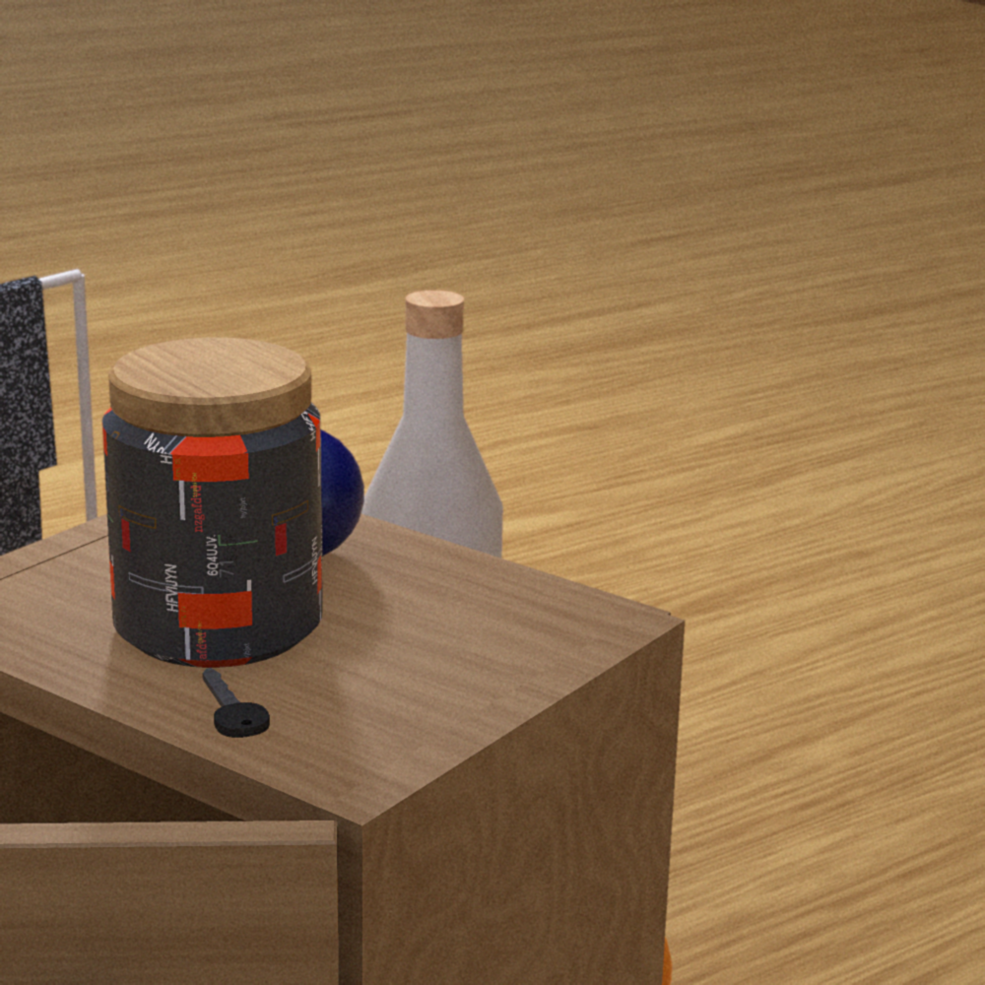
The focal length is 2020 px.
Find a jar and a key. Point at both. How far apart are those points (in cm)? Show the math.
Jar: at (213, 500), depth ≈ 71.8 cm
Key: at (234, 711), depth ≈ 71.0 cm
Offset in the image plane ≈ 7.5 cm
Depth offset = 71.8 − 71.0 = 0.8 cm
Total distance = √(offset in the image plane² + depth offset²) = √(7.5² + 0.8²) = 7.5 cm
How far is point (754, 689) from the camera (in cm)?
129.3
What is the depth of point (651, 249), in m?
2.30
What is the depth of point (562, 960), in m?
0.78
